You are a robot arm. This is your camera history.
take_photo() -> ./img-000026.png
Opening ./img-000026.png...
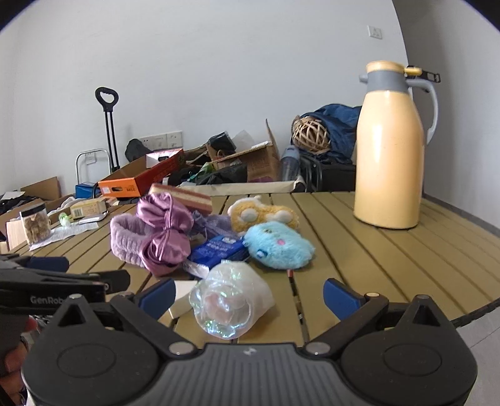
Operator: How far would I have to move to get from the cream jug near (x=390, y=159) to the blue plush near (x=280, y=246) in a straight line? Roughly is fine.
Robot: roughly 10 in
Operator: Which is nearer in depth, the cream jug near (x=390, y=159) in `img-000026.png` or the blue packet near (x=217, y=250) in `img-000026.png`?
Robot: I'd say the blue packet.
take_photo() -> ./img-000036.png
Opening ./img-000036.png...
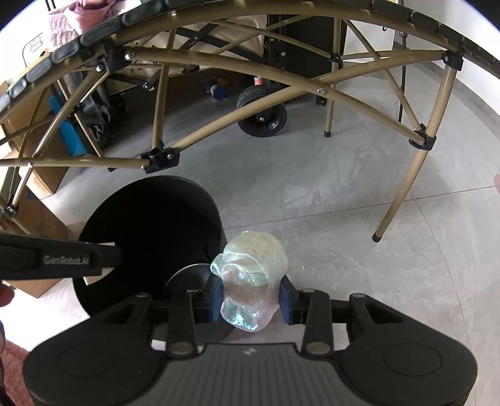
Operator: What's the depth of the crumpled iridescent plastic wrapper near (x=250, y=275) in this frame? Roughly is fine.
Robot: That's 5 in.
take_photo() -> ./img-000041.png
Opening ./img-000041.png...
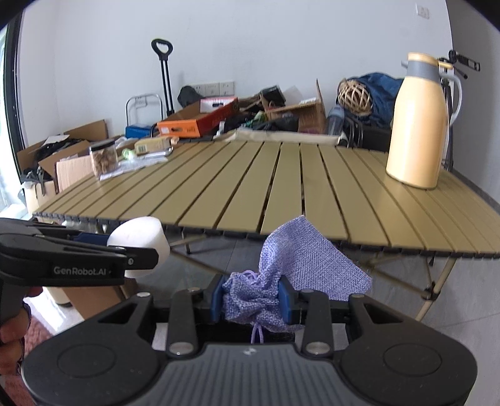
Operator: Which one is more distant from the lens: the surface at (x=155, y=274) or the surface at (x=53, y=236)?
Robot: The surface at (x=155, y=274), it's more distant.
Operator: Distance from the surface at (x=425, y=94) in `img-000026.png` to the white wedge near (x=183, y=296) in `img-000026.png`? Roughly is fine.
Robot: 107 in or so.
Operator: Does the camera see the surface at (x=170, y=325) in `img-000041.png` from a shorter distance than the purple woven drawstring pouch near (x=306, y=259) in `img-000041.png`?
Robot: yes
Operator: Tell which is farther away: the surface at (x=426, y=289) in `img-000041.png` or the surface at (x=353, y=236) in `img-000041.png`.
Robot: The surface at (x=426, y=289) in `img-000041.png` is further away.
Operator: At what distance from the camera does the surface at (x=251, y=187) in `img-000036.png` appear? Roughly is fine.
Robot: I'd say 26 in.
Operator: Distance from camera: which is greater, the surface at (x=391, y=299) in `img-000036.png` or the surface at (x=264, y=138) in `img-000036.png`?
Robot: the surface at (x=264, y=138) in `img-000036.png`
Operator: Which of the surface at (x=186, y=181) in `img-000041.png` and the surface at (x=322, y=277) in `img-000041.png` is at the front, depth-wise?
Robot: I'd say the surface at (x=322, y=277) in `img-000041.png`.
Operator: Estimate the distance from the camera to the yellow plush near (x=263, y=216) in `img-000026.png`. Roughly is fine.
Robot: Roughly 14 in from the viewpoint.
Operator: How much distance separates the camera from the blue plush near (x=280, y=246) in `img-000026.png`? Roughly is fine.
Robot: 10 in, roughly.
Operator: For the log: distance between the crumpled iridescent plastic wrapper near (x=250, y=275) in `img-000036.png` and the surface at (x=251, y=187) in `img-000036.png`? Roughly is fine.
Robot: That's roughly 22 in.
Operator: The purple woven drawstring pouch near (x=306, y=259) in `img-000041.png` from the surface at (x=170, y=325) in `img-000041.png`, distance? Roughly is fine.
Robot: roughly 5 in
